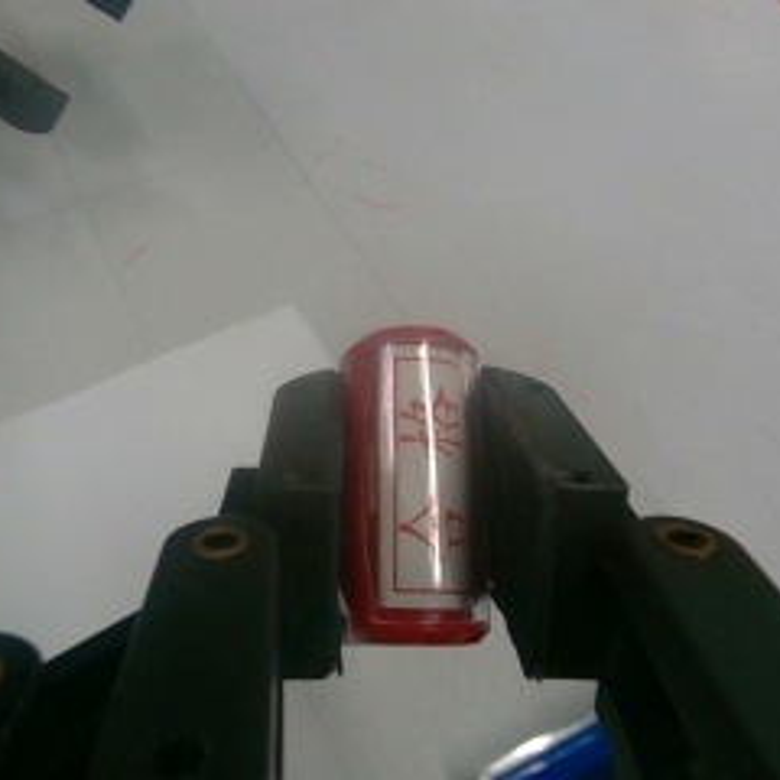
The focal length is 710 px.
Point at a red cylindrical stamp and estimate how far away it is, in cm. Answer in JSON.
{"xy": [411, 534], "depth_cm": 8.6}
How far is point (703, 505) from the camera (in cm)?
22.9
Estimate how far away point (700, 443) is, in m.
0.242
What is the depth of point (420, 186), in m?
0.308
